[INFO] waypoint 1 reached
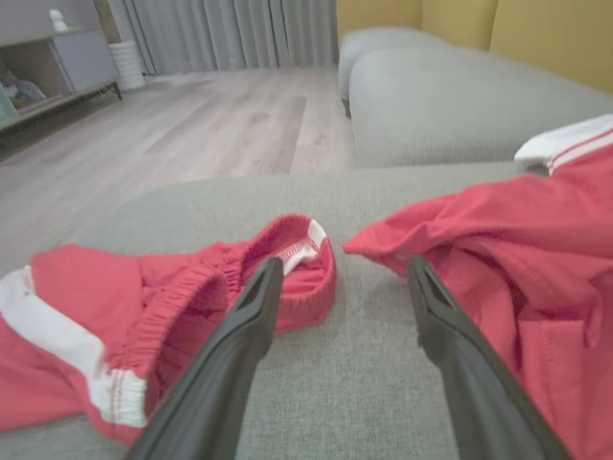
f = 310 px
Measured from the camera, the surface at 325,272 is 7.8 inches away.
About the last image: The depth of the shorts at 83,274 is 8.8 inches.
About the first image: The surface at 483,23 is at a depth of 51.6 inches.
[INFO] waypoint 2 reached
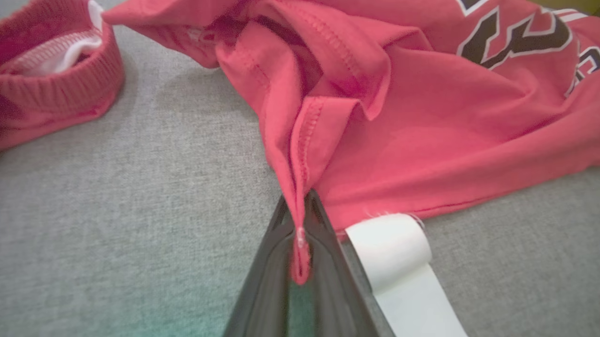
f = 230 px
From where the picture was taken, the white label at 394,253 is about 3.3 inches away.
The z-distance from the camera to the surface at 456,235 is 4.0 inches.
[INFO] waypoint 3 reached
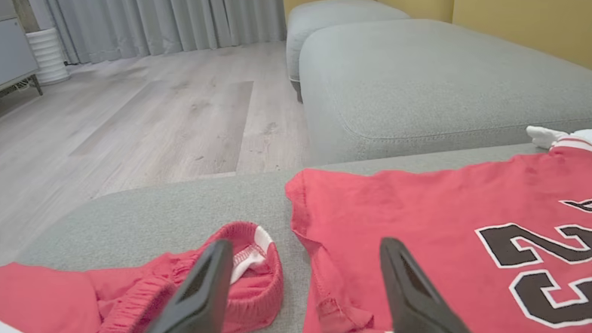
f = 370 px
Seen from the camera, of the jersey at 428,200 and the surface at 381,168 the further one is the surface at 381,168.
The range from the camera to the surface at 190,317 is 2.9 inches.
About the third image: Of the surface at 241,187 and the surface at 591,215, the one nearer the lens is the surface at 591,215.
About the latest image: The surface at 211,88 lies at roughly 89.8 inches from the camera.
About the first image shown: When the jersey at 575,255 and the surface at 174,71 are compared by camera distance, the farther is the surface at 174,71.
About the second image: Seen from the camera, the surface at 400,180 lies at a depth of 4.1 inches.
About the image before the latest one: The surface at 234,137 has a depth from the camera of 4.5 inches.
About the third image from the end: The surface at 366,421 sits 5.3 inches from the camera.
